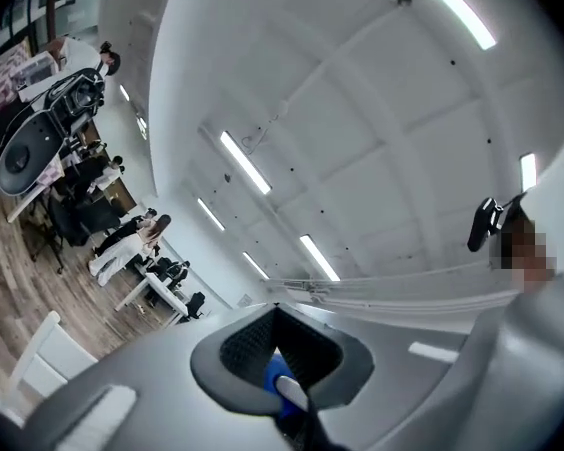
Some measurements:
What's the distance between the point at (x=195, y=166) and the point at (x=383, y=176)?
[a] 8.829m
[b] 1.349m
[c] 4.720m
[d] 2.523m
c
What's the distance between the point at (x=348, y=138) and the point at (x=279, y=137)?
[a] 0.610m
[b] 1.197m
b
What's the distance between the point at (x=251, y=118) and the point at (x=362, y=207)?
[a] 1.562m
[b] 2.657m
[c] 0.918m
b
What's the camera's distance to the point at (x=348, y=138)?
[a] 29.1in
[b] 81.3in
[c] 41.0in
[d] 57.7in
b
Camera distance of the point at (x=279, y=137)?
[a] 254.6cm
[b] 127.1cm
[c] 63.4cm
a
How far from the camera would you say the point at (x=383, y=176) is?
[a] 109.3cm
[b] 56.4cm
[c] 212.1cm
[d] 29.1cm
c
